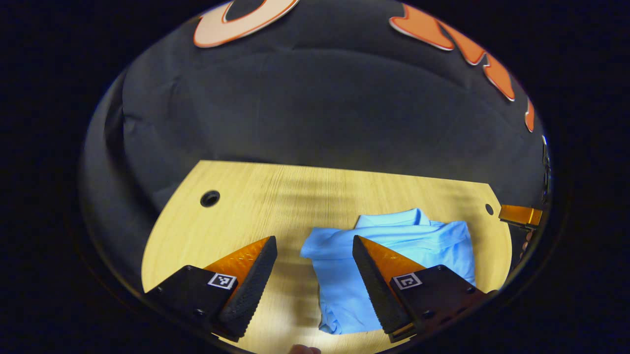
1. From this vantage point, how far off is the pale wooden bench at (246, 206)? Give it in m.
0.318 metres
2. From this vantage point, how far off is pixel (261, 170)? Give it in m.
0.400 metres
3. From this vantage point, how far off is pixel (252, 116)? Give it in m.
0.283 metres
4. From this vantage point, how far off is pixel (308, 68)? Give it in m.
0.197 metres
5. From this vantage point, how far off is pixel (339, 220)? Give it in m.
0.305 metres
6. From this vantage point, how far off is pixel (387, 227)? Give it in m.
0.276 metres
